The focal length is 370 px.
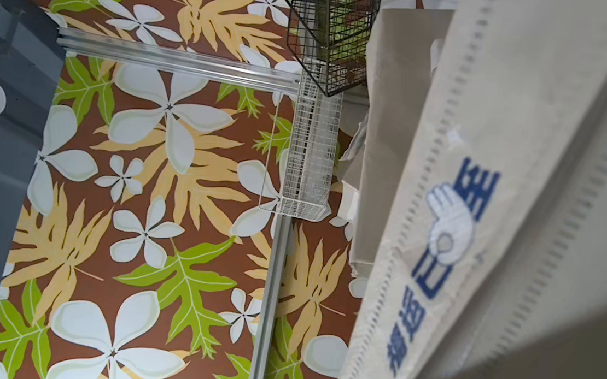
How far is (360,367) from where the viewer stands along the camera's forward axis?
93 mm

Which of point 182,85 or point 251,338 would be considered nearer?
point 251,338

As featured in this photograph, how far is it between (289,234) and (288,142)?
0.197 metres

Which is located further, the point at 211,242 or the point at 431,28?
the point at 211,242

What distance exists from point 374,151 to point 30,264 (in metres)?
0.851

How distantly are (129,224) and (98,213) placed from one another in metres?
0.065

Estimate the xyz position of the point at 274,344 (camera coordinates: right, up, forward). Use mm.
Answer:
(-60, -309, 768)

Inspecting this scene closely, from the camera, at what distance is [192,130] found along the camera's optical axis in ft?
2.933

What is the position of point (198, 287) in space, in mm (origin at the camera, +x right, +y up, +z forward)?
(-217, -197, 802)

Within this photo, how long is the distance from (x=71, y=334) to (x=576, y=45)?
93.7 cm

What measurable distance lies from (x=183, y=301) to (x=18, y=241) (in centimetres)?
34.8

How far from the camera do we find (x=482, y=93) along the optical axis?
6.2cm

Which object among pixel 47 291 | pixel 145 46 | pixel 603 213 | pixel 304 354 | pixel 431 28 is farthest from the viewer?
pixel 145 46

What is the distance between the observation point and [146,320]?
78.9 cm

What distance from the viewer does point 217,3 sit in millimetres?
725

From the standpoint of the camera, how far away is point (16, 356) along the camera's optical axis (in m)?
0.783

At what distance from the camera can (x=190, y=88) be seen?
0.920 meters

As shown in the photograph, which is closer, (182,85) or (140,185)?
(140,185)

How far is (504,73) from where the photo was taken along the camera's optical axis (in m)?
0.058

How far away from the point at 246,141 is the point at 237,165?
57 mm

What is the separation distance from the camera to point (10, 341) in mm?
791

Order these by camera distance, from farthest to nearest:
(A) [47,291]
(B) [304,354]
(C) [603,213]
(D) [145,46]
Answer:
(D) [145,46] → (A) [47,291] → (B) [304,354] → (C) [603,213]

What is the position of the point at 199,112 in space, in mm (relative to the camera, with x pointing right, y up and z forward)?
(-225, 154, 904)
